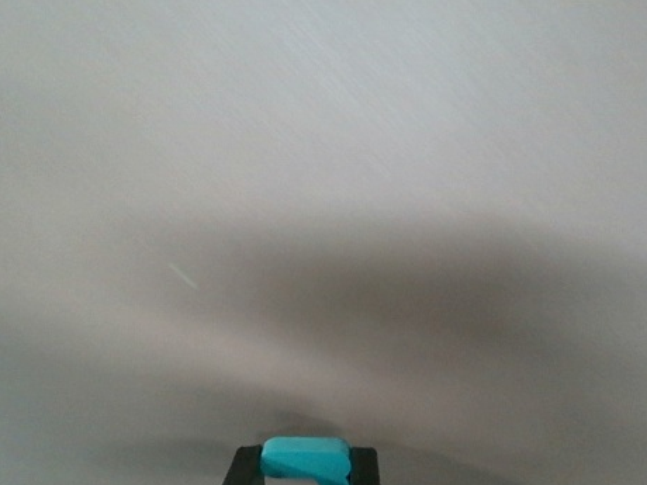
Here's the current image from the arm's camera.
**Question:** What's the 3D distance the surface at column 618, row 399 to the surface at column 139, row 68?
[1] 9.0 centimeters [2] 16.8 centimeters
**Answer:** 2

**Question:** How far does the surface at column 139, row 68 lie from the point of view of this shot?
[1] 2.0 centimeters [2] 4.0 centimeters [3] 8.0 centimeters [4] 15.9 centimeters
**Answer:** 4

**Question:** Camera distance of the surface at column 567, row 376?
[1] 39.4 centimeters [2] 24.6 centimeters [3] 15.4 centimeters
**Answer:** 3

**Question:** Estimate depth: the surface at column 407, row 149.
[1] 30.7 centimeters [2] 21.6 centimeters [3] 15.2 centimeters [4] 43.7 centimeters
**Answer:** 3

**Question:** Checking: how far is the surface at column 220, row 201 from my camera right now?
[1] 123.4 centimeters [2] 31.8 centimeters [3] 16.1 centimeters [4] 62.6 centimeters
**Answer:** 3

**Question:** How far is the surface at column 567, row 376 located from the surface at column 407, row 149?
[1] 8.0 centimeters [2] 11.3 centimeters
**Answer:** 1

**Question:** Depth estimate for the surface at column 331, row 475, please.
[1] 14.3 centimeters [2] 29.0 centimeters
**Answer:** 1

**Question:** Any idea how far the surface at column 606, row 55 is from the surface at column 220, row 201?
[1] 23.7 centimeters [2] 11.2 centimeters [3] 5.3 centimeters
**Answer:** 2

